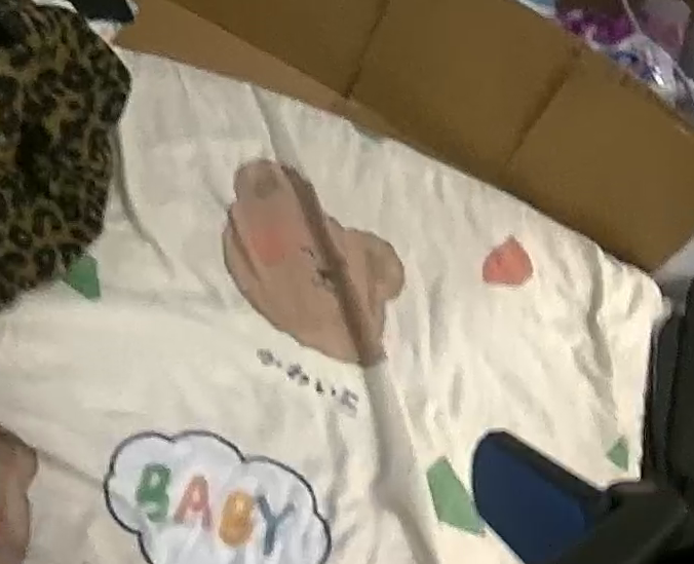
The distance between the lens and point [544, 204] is 79.9cm.
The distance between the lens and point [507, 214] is 76.3cm.
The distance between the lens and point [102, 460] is 50.8cm.
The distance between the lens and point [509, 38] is 69.1cm.
